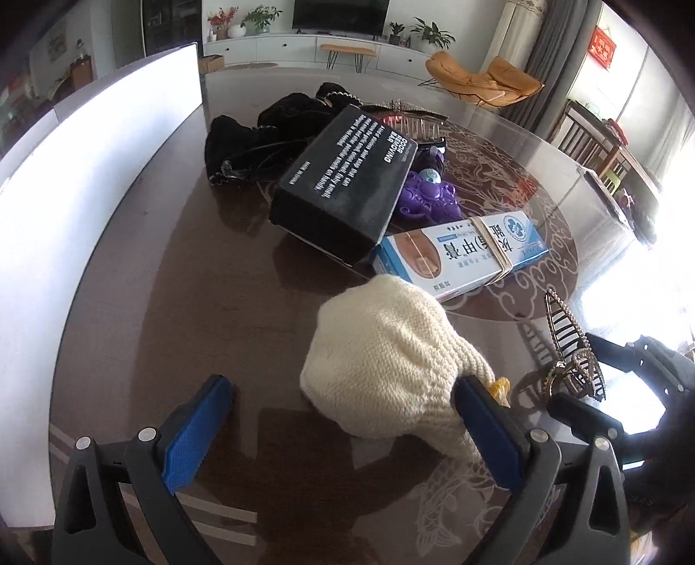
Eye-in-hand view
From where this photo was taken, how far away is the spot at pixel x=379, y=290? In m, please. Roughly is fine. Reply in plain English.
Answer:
Looking through the camera, the spot at pixel x=379, y=290 is about 0.11 meters away.
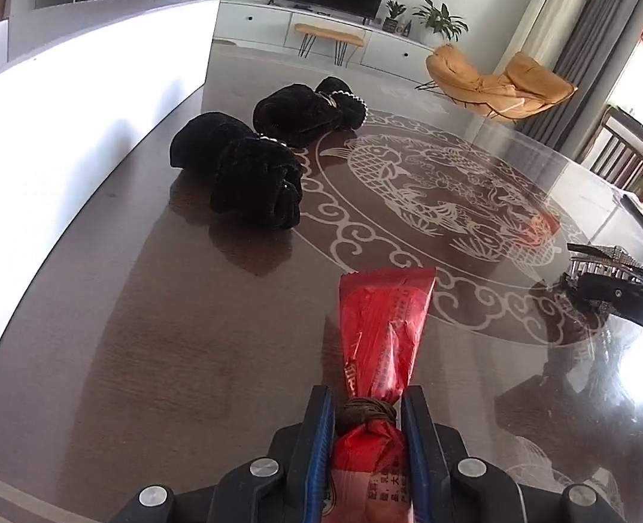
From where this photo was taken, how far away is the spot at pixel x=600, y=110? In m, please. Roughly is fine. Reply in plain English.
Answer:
Looking through the camera, the spot at pixel x=600, y=110 is about 1.81 meters away.
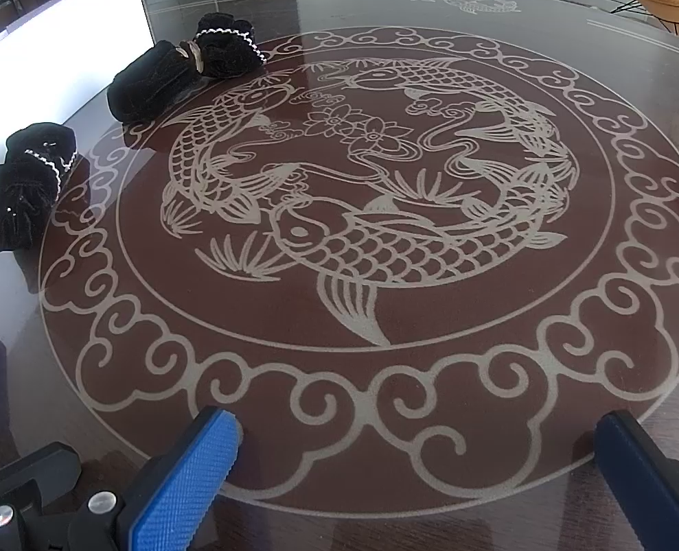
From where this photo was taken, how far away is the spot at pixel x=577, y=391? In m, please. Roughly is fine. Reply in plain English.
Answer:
Looking through the camera, the spot at pixel x=577, y=391 is about 0.11 meters away.
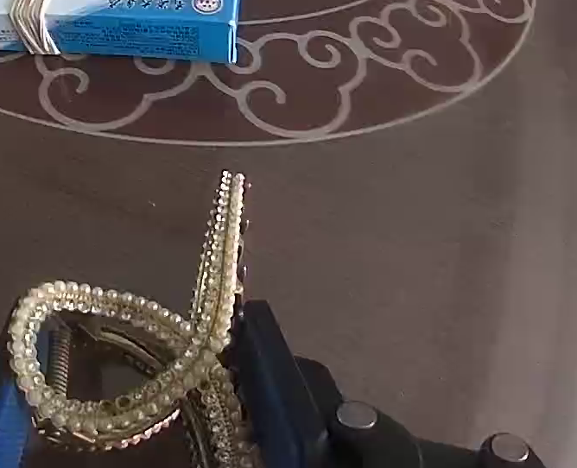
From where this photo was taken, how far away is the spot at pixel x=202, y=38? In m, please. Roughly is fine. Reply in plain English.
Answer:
Looking through the camera, the spot at pixel x=202, y=38 is about 0.15 meters away.
